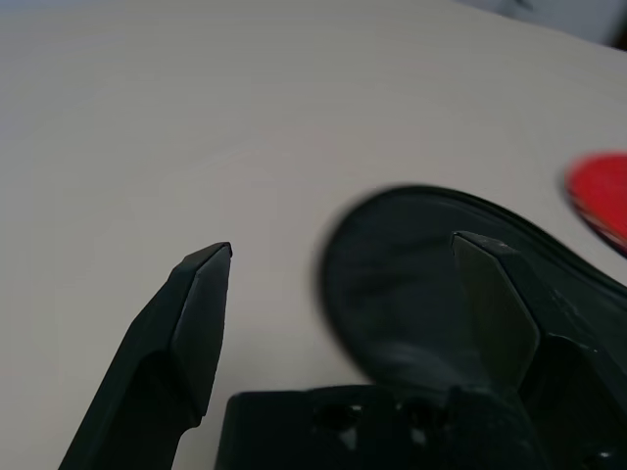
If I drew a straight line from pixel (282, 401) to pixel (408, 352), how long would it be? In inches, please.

around 7.6 in

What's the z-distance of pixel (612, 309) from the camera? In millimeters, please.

around 277 mm

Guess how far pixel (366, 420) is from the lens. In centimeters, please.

around 6.2 cm

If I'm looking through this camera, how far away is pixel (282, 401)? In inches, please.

around 2.6 in

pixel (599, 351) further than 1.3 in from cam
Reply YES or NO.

YES

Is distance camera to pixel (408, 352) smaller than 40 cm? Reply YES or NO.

YES

